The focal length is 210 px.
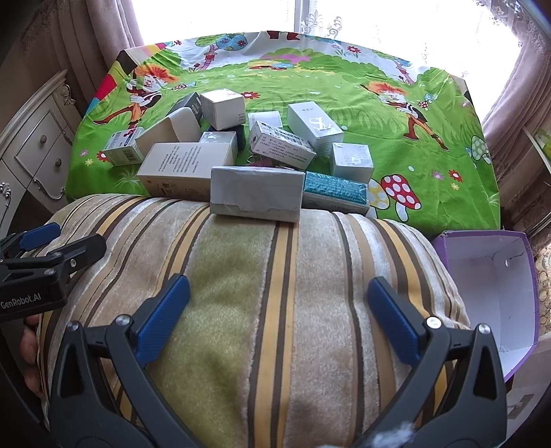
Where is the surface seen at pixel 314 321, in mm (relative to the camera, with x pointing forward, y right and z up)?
(90, 17, -50)

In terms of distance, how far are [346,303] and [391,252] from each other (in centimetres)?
5.3

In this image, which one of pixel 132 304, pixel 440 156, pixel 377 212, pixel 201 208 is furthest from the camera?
pixel 440 156

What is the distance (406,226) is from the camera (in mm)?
172

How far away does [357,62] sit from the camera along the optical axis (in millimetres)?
477

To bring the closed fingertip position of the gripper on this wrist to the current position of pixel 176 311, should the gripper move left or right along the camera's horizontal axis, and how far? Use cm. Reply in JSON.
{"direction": "left", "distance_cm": 5.2}

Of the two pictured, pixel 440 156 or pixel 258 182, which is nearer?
pixel 258 182

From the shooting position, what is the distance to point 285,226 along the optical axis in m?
0.14

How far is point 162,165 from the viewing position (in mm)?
189

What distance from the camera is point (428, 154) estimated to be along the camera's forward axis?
287 millimetres

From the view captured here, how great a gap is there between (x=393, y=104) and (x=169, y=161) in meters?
0.44

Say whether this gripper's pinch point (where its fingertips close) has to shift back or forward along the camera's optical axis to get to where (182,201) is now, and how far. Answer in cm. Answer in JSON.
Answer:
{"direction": "forward", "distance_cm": 4.8}

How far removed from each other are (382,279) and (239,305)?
7.5 cm

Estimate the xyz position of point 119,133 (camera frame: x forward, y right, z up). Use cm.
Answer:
(24.4, -24.9, 12.7)

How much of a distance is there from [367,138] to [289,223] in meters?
0.24

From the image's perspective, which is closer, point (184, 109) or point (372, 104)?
point (184, 109)

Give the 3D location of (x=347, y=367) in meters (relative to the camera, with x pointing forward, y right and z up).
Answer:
(0.070, 0.030, -0.066)

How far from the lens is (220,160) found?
0.19 m

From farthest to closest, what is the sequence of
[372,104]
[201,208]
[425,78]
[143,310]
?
[425,78] > [372,104] > [201,208] > [143,310]

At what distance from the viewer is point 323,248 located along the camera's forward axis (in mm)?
122

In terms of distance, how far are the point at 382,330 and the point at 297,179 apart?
0.343ft

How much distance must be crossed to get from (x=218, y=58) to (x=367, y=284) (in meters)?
0.68

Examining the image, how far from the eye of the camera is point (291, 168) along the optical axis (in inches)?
9.40

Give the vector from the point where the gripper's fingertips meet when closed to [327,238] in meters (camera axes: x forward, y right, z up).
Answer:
(0.002, 0.030, 0.021)

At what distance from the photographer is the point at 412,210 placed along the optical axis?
0.23 m

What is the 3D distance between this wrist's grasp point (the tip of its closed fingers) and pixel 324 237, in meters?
0.04

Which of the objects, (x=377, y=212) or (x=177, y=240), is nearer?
(x=177, y=240)
